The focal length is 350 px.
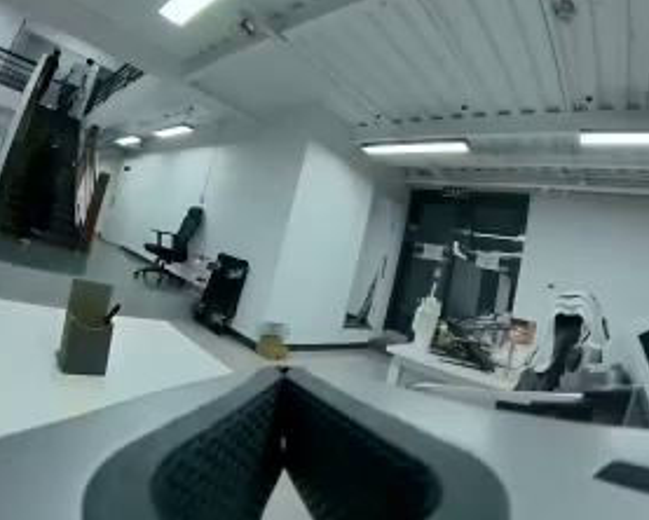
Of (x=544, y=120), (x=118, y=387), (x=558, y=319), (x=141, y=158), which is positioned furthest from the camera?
(x=141, y=158)

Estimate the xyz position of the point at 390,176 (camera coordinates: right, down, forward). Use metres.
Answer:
(0.953, -1.169, 4.945)

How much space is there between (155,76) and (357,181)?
2.598 meters

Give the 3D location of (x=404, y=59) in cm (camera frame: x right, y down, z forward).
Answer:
(68.2, -158.5, 255.1)

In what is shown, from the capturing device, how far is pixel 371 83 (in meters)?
3.003

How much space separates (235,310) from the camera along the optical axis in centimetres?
372.6

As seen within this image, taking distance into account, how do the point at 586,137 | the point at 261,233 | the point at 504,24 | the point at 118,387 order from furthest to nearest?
the point at 261,233
the point at 586,137
the point at 504,24
the point at 118,387

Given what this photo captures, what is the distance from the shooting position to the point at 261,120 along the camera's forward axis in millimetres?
3953

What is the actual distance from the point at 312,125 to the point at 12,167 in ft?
12.400

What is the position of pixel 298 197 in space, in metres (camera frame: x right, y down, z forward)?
(-0.259, -0.637, 3.589)

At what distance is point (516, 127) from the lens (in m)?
2.993

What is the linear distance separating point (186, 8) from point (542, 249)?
4.662 meters

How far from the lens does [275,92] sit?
3.447m

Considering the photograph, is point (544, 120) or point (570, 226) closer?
point (544, 120)

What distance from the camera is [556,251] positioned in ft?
13.663

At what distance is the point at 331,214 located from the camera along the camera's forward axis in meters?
3.997

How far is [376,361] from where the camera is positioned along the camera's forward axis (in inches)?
170.49

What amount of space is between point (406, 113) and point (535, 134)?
1.275 m

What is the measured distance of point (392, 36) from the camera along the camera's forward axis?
228.5 cm

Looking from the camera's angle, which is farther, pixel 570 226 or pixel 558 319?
pixel 570 226

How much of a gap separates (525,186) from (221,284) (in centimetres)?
391.5

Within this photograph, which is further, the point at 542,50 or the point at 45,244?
the point at 45,244

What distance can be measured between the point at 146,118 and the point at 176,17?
10.282ft
